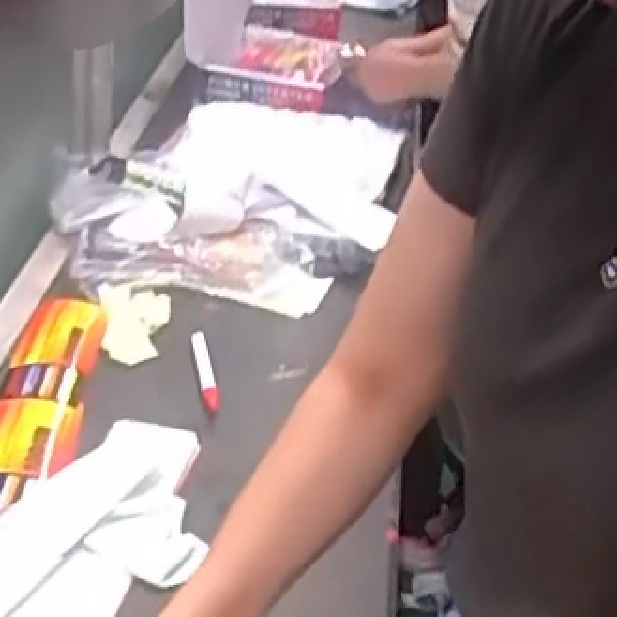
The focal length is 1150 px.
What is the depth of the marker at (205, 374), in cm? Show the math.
Edge pixels: (194, 331), (215, 416)
Physical size across the view ≈ 8.7 cm
Size in pixels = √((215 - 194)² + (416 - 331)²) = 88 px
Depth = focal length × physical size / size in pixels = 1150 × 8.7 / 88 = 113.7 cm
